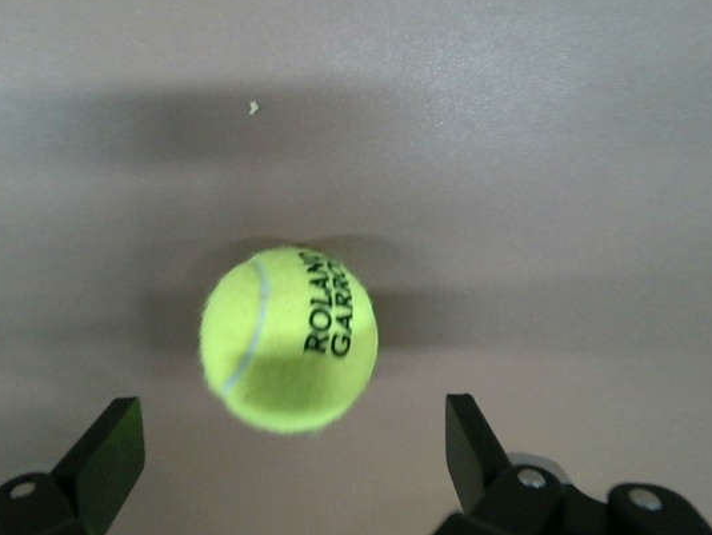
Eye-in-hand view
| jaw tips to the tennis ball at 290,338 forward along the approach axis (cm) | 0.6 |
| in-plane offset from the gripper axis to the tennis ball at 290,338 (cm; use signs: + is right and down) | [-0.2, -2.0] |
